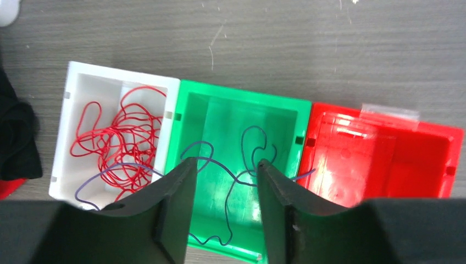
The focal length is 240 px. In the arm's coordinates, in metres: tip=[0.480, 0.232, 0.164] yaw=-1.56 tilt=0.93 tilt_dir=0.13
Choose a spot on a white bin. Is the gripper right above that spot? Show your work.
White bin: pixel (99, 83)
Where the gripper would land: (246, 154)
Gap right in the picture ≈ -0.159 m
Gap up in the picture ≈ 0.080 m
Picture right, in the arm's axes = (cos(yaw), sin(yaw)) = (cos(-1.56), sin(-1.56)) = (0.011, -1.000)
Picture up, in the arm's axes = (-sin(yaw), cos(yaw)) = (1.000, 0.011)
Move = gap right × picture right + gap up × picture up = -0.159 × (0.011, -1.000) + 0.080 × (1.000, 0.011) = (0.078, 0.160) m
Goal = tip + move = (0.480, 0.232) + (0.078, 0.160) = (0.558, 0.392) m
Length of the move = √(0.078² + 0.160²) = 0.178 m
Lined up (within 0.02 m)? 0.178 ≥ 0.02, so no
